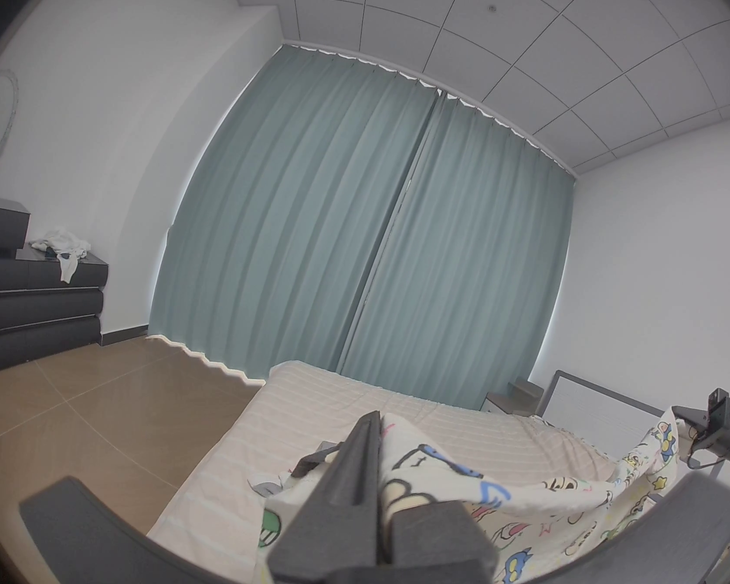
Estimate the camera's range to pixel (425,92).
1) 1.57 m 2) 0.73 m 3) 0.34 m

1

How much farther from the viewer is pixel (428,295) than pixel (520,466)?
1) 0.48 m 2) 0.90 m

2

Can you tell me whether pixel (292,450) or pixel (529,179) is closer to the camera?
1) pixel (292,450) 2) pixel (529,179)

1

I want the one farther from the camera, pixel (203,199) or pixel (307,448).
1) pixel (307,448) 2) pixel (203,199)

2

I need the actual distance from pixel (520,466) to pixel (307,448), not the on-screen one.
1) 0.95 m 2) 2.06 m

1

